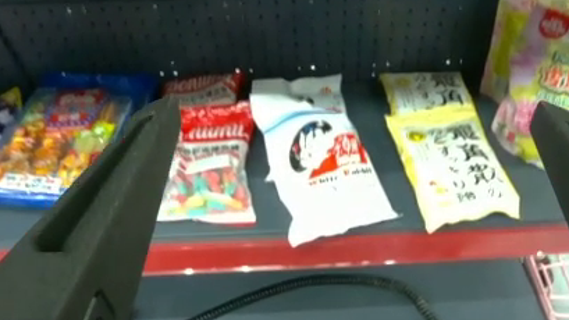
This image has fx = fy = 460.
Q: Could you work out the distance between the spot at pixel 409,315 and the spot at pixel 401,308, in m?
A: 0.018
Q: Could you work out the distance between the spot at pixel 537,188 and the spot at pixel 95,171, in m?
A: 0.575
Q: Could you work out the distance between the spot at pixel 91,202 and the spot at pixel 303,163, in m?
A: 0.455
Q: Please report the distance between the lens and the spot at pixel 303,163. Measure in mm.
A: 548
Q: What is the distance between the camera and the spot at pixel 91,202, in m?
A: 0.097
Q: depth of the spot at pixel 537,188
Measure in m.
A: 0.551
